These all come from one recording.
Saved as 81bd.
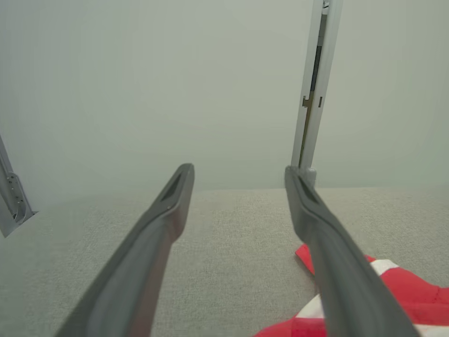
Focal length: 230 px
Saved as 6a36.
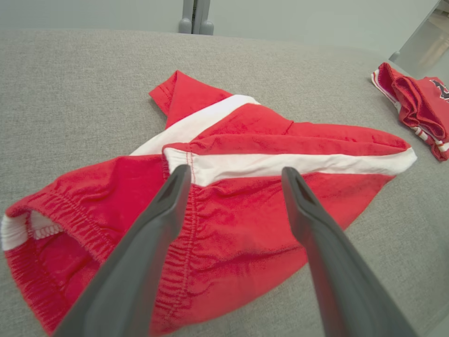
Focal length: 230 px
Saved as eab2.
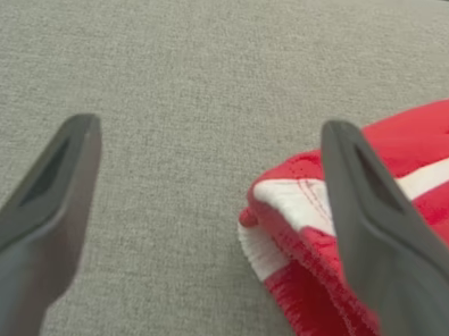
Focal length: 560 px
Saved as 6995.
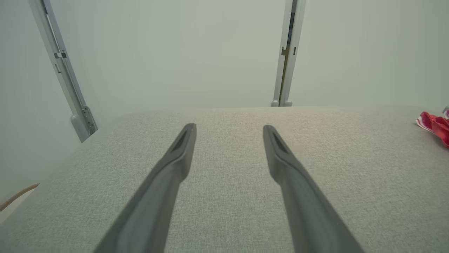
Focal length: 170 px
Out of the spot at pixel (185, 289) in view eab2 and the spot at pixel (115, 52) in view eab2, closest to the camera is the spot at pixel (185, 289) in view eab2.
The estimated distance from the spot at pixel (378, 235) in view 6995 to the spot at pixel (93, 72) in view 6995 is 42.0 inches.
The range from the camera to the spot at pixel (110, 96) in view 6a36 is 9.0 inches.
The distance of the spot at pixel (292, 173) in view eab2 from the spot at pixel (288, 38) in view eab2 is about 6.7 inches.
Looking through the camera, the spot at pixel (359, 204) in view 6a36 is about 8.8 inches away.
